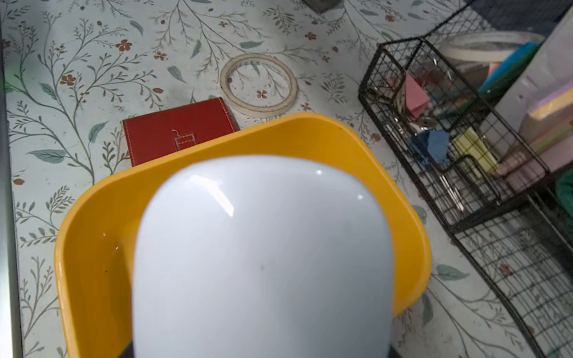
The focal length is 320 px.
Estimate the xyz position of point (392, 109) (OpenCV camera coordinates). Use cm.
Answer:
(12.3, -7.7, 38.0)

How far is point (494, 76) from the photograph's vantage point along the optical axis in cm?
32.5

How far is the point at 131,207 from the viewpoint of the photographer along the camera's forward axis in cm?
24.6

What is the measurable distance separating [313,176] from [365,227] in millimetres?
14

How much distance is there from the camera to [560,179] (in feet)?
0.82

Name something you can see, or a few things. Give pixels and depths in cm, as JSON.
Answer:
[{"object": "mouse", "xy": [264, 279], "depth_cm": 6.3}]

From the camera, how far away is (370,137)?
0.37 meters

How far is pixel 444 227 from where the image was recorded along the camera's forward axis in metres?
0.33

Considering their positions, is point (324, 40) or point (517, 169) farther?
point (324, 40)

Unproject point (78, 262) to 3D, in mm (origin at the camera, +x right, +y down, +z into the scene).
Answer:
(-137, 50, 200)

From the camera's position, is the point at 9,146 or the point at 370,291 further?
the point at 9,146

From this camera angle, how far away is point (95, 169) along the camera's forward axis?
0.934ft

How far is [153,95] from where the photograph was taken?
33.8 centimetres

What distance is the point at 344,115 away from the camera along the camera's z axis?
1.253 feet

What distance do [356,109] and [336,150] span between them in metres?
0.12

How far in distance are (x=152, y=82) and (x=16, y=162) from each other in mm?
150

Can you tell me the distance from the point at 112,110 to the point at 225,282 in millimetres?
320

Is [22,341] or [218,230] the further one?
[22,341]
